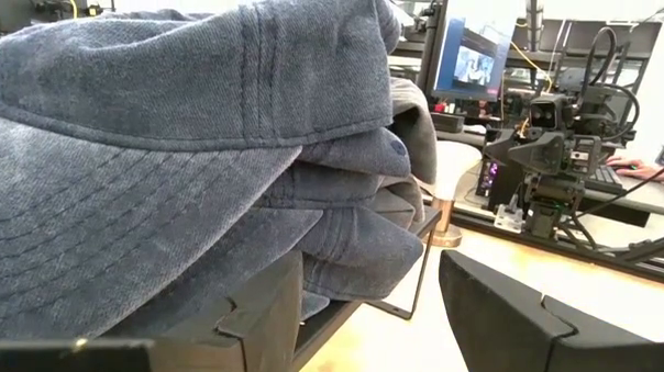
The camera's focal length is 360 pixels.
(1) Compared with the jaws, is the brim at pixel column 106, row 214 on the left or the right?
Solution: left
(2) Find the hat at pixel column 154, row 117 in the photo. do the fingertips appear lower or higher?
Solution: lower
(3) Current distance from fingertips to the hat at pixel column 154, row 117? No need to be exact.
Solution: 8 centimetres
